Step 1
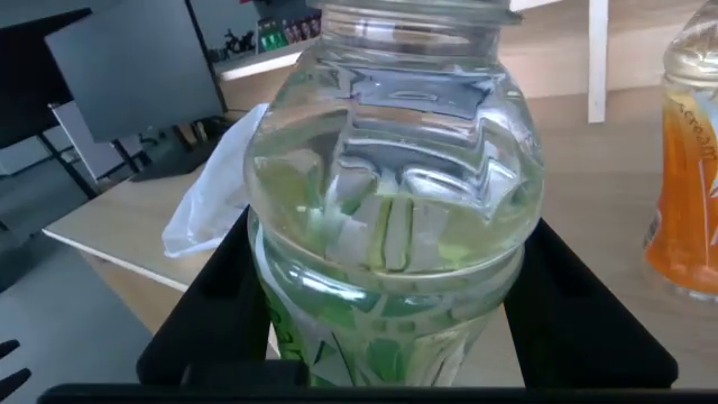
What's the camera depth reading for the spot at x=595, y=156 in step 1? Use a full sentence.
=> From the look of it, the spot at x=595, y=156 in step 1 is 16.4in from the camera.
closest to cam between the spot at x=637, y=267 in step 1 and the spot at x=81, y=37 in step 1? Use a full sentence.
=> Between the spot at x=637, y=267 in step 1 and the spot at x=81, y=37 in step 1, the one closer to the camera is the spot at x=637, y=267 in step 1.
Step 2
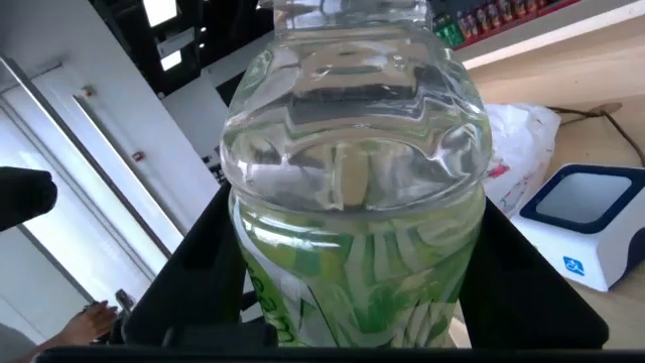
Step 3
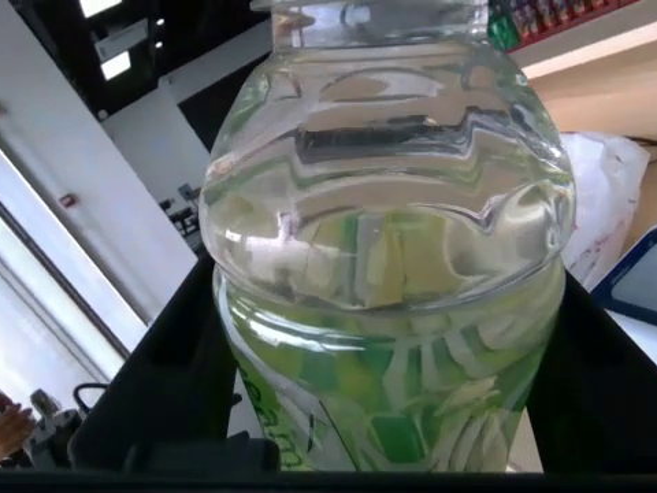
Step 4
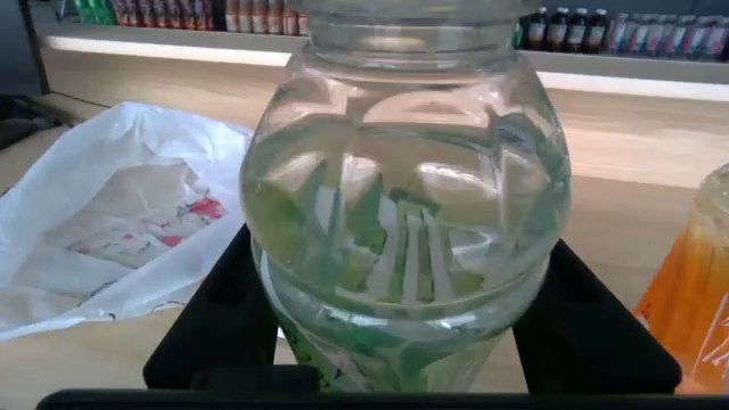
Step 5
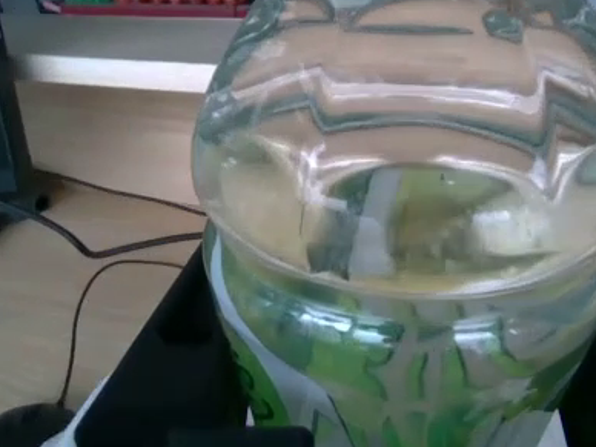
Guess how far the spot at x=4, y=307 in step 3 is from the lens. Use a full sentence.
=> Measured from the camera, the spot at x=4, y=307 in step 3 is 110.5in away.
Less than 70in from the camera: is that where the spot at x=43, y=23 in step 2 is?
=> no
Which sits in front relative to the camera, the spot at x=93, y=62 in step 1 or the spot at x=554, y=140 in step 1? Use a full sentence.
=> Of the spot at x=93, y=62 in step 1 and the spot at x=554, y=140 in step 1, the shallower in depth is the spot at x=554, y=140 in step 1.
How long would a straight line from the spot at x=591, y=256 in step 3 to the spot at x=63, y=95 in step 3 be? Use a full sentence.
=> From the spot at x=591, y=256 in step 3 to the spot at x=63, y=95 in step 3 it is 123.4in.
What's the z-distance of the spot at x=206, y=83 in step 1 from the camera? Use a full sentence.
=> The camera sees the spot at x=206, y=83 in step 1 at a depth of 31.2in.
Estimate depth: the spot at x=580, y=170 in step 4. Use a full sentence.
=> Relative to the camera, the spot at x=580, y=170 in step 4 sits at a depth of 22.8in.
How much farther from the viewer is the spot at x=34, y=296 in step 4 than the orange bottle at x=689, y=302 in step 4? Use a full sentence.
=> The camera's distance to the spot at x=34, y=296 in step 4 is greater than its distance to the orange bottle at x=689, y=302 in step 4 by 3.8in.
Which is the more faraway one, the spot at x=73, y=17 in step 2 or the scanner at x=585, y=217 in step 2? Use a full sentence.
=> Ranking the spot at x=73, y=17 in step 2 and the scanner at x=585, y=217 in step 2 by depth, the farther comes out as the spot at x=73, y=17 in step 2.
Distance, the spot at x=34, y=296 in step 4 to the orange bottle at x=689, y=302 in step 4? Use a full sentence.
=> The distance of the spot at x=34, y=296 in step 4 from the orange bottle at x=689, y=302 in step 4 is about 20.6in.
